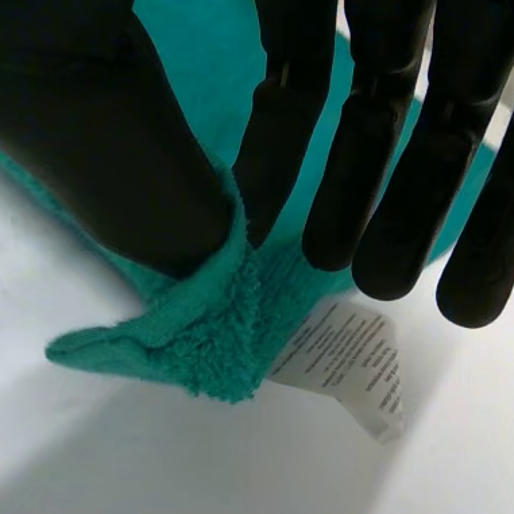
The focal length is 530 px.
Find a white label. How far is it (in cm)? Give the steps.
Location: (347, 363)
Edge pixels: (297, 332), (401, 389)
Apparent size = √((401 - 297)² + (389 - 332)²) = 119 px
Real size ≈ 4.4 cm
Distance = focal length · real size / apparent size = 530 · 4.4 / 119 = 19.6 cm
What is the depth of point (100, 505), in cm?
13.0
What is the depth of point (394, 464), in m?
0.173
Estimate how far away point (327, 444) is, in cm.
16.7
